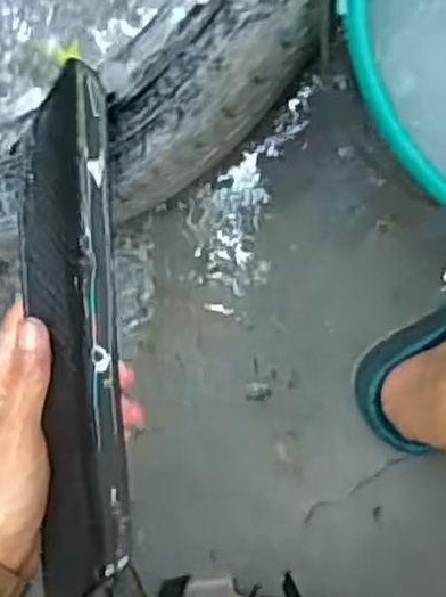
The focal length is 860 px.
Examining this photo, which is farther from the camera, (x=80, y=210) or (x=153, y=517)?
(x=153, y=517)

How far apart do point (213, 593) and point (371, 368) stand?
0.227 metres

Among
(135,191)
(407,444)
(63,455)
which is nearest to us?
(63,455)

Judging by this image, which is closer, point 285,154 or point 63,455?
point 63,455

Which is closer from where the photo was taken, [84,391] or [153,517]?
[84,391]

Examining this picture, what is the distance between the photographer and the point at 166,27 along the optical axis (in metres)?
0.494

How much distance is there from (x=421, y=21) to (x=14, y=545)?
398 millimetres

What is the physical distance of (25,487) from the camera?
0.413 metres

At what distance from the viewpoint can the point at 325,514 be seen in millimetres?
750

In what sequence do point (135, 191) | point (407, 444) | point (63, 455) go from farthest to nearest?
point (407, 444)
point (135, 191)
point (63, 455)

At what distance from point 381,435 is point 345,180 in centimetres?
20.9

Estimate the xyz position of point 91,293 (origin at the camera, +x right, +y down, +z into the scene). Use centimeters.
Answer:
(-7.1, -0.3, 46.3)

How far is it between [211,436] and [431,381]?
205 mm

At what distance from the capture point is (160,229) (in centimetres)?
73.0

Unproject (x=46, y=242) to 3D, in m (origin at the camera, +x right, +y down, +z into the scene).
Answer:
(-0.093, -0.030, 0.443)

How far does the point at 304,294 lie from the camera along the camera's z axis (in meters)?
0.737

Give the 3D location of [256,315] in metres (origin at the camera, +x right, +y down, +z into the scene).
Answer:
(0.028, 0.013, 0.741)

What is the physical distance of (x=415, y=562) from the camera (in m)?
0.750

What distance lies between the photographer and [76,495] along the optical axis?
46.4cm

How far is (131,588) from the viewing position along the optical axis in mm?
762

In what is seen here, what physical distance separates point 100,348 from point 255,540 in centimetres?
35.6

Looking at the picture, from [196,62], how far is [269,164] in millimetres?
244

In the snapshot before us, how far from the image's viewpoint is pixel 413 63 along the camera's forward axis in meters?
0.555
